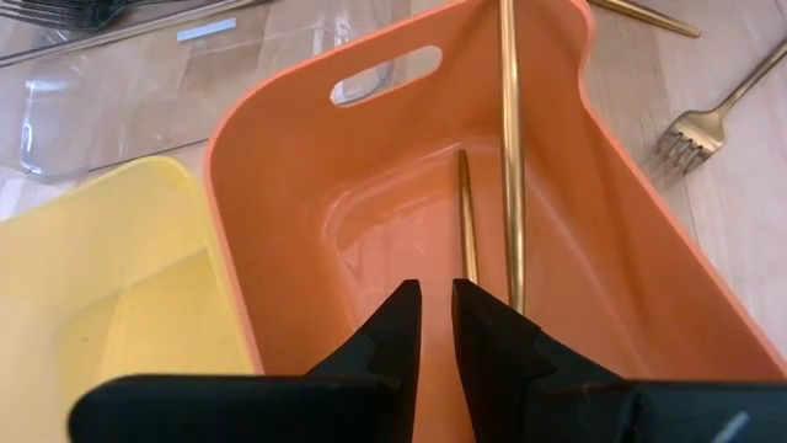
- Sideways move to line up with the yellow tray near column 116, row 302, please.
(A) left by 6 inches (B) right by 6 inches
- (A)
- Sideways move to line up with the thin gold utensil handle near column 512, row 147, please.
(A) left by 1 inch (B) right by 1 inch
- (B)
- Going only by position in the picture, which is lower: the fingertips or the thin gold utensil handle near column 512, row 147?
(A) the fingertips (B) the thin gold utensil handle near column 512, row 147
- (A)
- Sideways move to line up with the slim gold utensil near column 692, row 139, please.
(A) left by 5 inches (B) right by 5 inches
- (B)
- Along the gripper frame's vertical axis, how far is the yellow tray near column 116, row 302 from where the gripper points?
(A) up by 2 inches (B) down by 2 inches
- (B)
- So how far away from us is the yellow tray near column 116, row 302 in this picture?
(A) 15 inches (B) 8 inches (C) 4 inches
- (B)
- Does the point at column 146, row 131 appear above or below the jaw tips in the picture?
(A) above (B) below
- (A)
